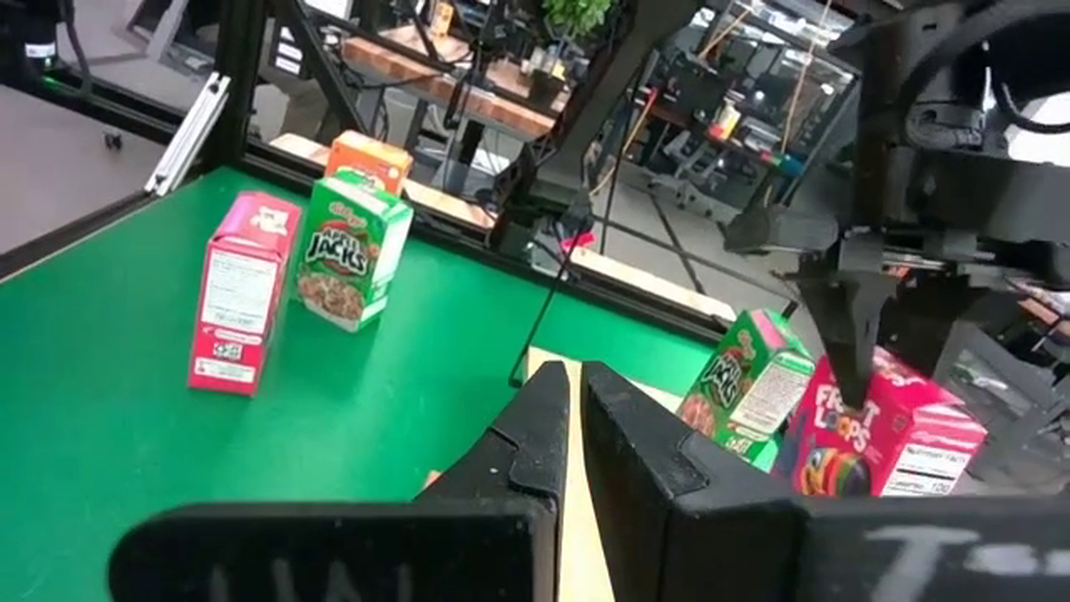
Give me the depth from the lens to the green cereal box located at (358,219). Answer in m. 0.438 metres
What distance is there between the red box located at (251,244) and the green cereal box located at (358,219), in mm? 122 millimetres
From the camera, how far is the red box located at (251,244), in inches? 12.8 inches
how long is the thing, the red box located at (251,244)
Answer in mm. 137 millimetres
